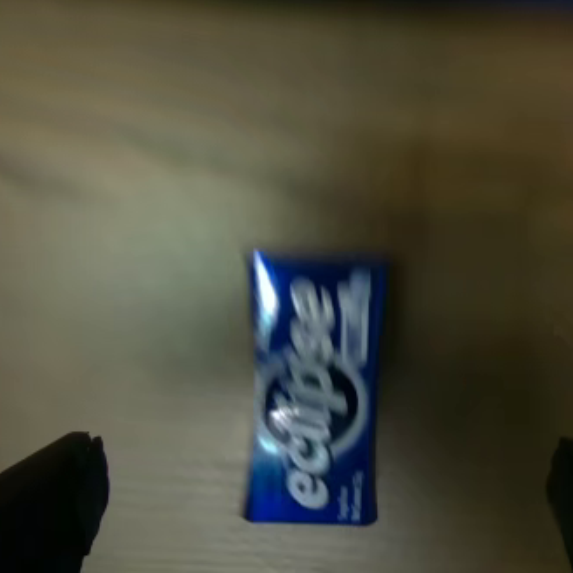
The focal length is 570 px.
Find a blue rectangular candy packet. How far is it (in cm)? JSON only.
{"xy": [315, 294], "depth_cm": 19.6}
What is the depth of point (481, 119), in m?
0.210
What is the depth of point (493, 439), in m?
0.216
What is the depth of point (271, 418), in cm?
19.8
